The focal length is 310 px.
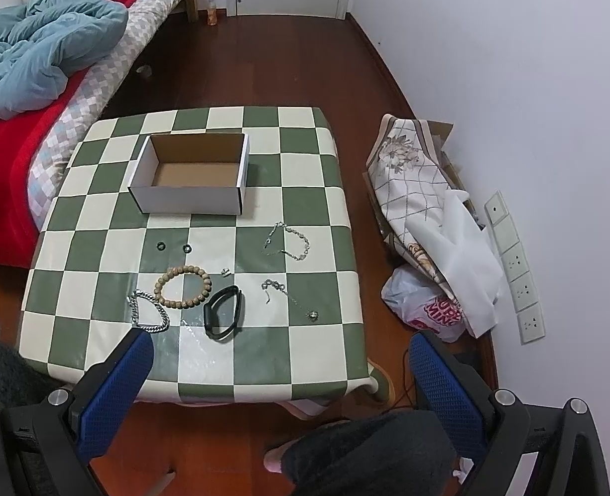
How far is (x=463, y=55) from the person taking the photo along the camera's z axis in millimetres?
835

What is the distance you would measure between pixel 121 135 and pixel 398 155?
0.763 meters

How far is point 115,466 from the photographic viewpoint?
58.1cm

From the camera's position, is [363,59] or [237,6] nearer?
[363,59]

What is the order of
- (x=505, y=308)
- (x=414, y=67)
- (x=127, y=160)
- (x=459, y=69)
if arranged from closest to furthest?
(x=127, y=160), (x=505, y=308), (x=459, y=69), (x=414, y=67)

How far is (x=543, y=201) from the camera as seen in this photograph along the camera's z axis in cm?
61.7

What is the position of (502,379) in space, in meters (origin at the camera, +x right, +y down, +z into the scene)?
(0.612, 0.400, 0.733)

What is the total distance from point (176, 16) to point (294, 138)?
87.51 inches

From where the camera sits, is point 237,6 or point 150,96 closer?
point 150,96

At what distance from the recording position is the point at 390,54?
1.418 m

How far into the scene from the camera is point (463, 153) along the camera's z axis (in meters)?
0.955

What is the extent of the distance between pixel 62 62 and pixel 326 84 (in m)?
1.277

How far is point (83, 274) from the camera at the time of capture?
40.6 cm

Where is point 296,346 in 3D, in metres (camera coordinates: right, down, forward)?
(-0.011, 0.135, 0.405)

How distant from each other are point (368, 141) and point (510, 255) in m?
0.792

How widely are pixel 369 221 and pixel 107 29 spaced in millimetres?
1057

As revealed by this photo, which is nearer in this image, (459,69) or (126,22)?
(126,22)

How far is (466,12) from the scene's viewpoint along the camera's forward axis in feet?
2.421

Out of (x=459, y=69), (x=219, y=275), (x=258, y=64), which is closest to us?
(x=219, y=275)

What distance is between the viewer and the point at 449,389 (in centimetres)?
7.8

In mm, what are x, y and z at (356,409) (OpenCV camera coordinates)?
(151, 454, 774)

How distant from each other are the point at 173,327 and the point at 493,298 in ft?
2.427

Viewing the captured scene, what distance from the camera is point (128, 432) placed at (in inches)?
25.12
